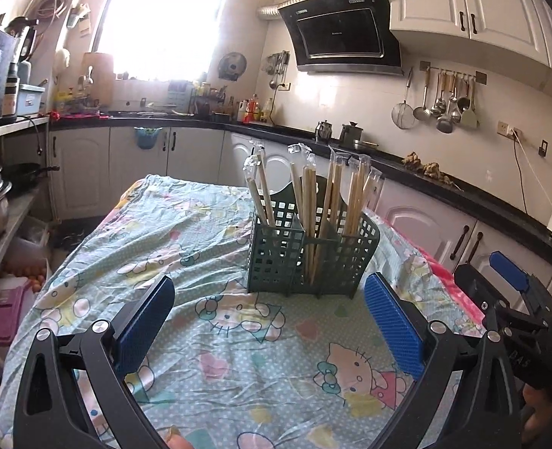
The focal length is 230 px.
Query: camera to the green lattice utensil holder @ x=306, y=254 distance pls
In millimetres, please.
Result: 311 millimetres.
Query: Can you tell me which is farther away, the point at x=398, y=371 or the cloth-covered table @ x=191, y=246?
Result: The cloth-covered table @ x=191, y=246.
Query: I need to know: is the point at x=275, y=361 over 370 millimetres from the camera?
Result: No.
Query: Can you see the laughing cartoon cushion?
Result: No.
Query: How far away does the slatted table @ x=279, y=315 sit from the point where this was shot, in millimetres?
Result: Not visible.
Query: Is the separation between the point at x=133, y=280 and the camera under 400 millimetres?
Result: Yes.
